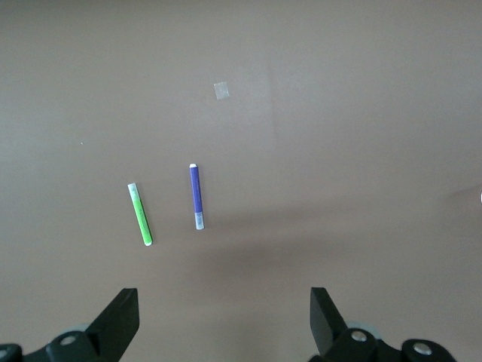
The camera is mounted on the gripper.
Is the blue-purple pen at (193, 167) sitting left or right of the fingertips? Going by the photo, left.
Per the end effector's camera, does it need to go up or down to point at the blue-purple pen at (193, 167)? Up, in the camera frame.
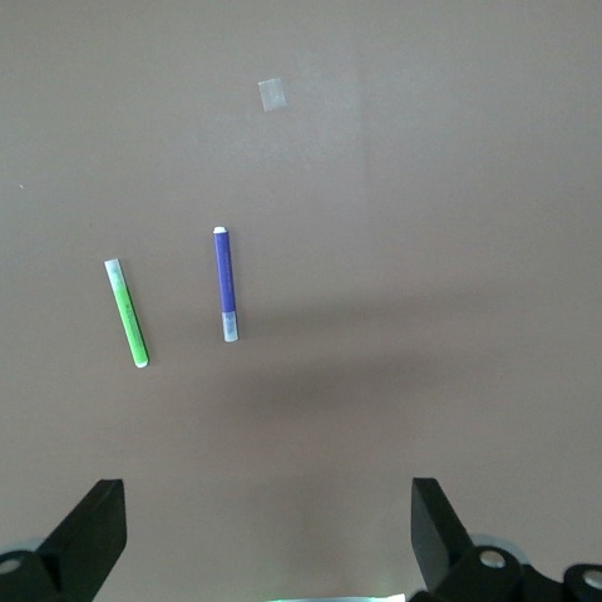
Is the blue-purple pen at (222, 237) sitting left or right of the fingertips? Going by the photo, left.
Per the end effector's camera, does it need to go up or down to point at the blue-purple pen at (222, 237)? Up, in the camera frame.
